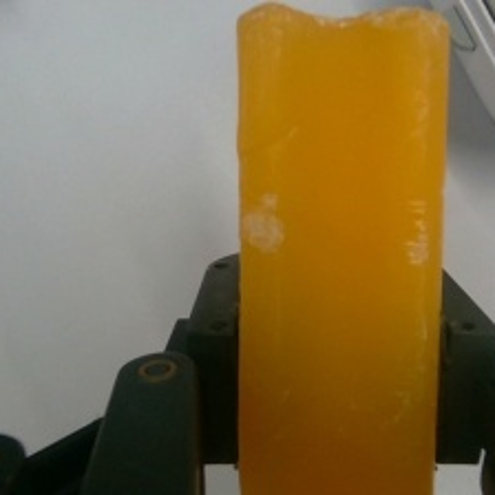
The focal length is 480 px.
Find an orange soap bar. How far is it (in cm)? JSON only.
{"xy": [341, 78], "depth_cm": 7.0}
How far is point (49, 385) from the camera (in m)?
0.206
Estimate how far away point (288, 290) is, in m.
0.074
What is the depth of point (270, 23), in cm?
7.0
